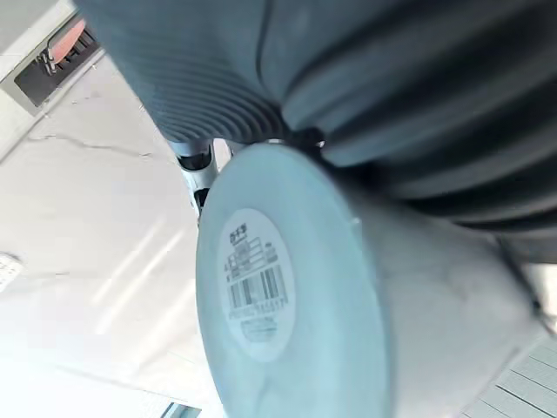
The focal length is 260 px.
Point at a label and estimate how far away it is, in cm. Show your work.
Position in the image: (256, 273)
Endpoints: (249, 209), (264, 360)
Size in the image = √((264 - 249)² + (360 - 209)²) = 152 px
Physical size ≈ 4.3 cm
Distance from the camera = focal length · physical size / size in the image = 260 · 4.3 / 152 = 7.4 cm
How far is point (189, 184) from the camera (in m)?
0.124
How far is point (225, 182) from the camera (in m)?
0.085
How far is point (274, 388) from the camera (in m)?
0.069
